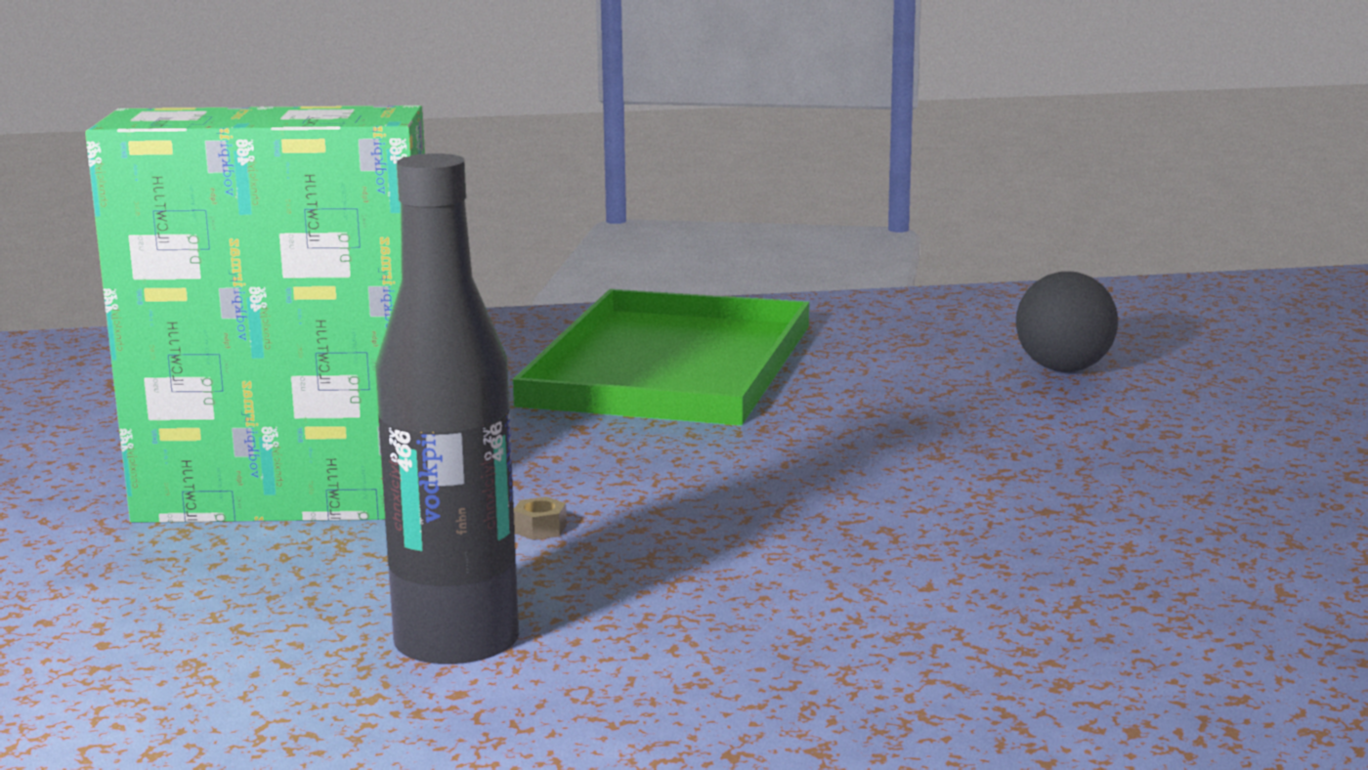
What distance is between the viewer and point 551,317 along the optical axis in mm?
1410

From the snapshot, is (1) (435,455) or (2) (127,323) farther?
(2) (127,323)

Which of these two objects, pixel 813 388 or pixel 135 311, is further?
pixel 813 388

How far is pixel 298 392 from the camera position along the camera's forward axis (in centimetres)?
102.9

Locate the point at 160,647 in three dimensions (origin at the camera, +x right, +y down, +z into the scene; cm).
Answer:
(-24.8, 12.4, 91.2)

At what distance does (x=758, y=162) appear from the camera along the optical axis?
16.534ft

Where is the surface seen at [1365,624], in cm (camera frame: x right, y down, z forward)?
(32.6, 11.5, 92.1)

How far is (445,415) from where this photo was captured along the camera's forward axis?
2.796 feet

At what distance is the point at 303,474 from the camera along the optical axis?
104.5 centimetres

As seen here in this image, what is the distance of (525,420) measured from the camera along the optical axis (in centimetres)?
120.2

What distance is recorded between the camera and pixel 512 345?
1.347 metres

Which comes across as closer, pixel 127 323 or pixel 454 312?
pixel 454 312

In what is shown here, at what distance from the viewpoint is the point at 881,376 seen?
1275mm

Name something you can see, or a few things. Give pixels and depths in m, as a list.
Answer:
- bottle (445, 436): 0.855 m
- tray (665, 357): 1.309 m

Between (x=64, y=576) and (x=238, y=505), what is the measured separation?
0.103 metres

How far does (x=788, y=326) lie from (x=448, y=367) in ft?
1.651

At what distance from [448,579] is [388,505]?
4.4cm

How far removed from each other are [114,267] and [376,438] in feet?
0.535
